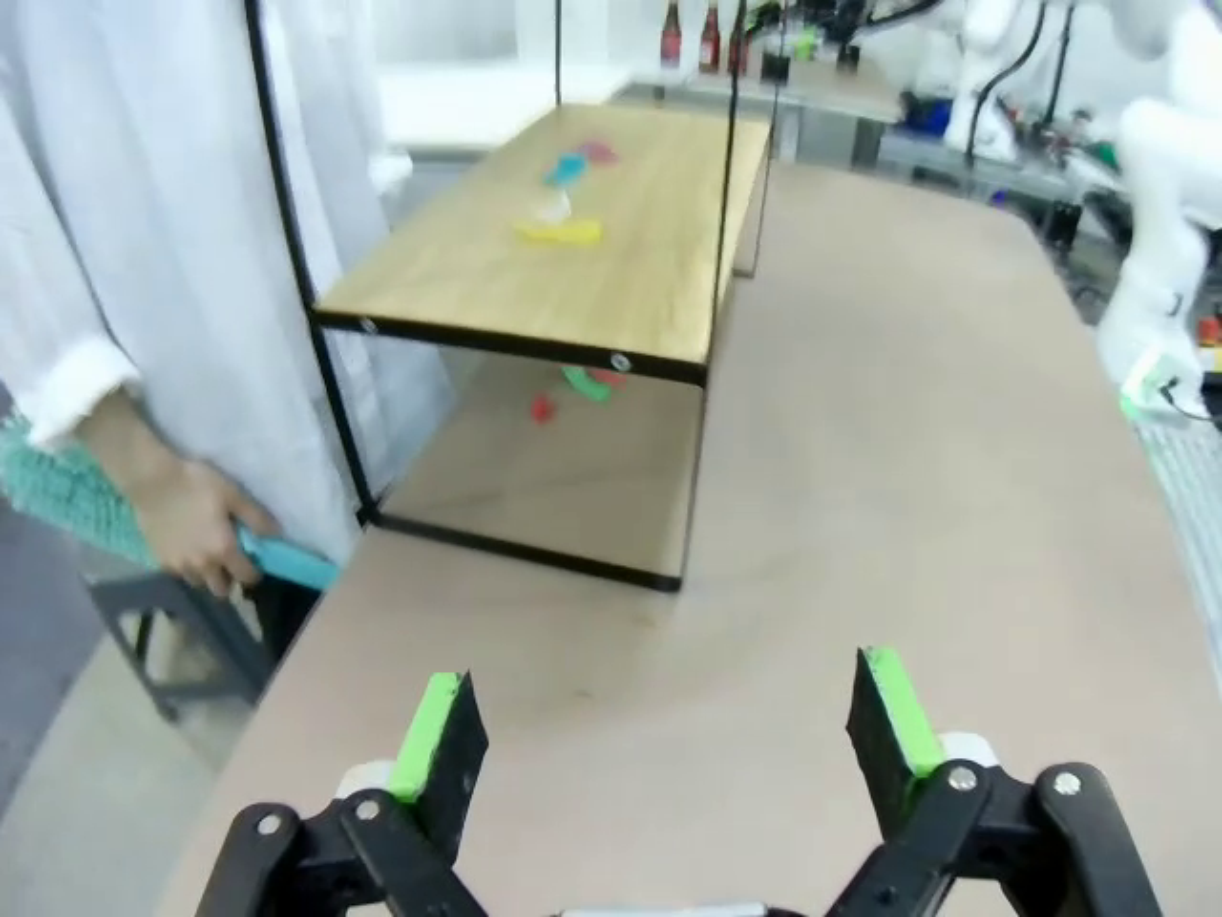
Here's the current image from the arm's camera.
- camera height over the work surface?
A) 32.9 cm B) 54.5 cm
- A) 32.9 cm
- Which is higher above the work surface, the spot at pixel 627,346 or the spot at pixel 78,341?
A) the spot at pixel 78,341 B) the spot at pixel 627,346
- B) the spot at pixel 627,346
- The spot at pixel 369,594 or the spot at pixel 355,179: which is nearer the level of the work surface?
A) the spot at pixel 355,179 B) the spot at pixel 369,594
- B) the spot at pixel 369,594
